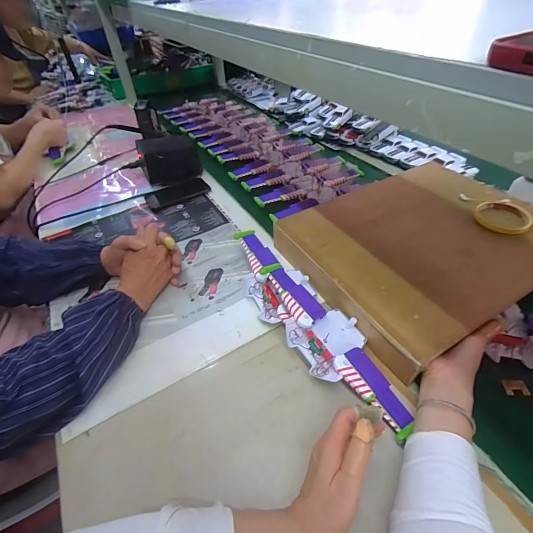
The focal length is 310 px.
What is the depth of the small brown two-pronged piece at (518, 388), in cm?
40.5
